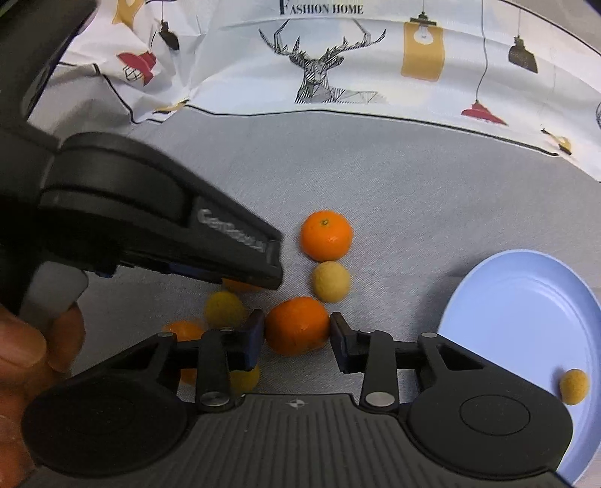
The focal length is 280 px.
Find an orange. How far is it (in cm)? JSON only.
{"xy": [326, 234], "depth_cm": 19.7}
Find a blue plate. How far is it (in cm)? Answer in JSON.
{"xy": [522, 311], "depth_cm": 16.2}
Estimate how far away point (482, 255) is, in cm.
20.0
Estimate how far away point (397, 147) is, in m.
0.274
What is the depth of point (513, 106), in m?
0.304
